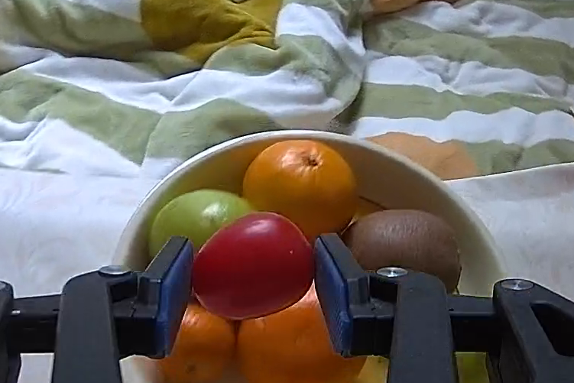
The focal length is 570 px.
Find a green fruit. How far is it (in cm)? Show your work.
Location: (196, 215)
Edges: (147, 250), (230, 192)
Span in the image = sqrt((230 - 147)^2 + (250 - 192)^2) = 101 px
Actual span: about 4.6 cm
Distance = focal length * actual span / span in the image = 570 * 4.6 / 101 = 26.0 cm
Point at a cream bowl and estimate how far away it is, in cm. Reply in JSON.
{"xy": [474, 225], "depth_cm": 27.9}
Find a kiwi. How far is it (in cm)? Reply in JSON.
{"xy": [403, 246], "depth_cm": 25.3}
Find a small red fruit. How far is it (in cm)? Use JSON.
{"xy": [251, 266], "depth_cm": 13.6}
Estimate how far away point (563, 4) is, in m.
0.829
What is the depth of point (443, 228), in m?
0.264
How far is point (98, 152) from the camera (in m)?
0.519
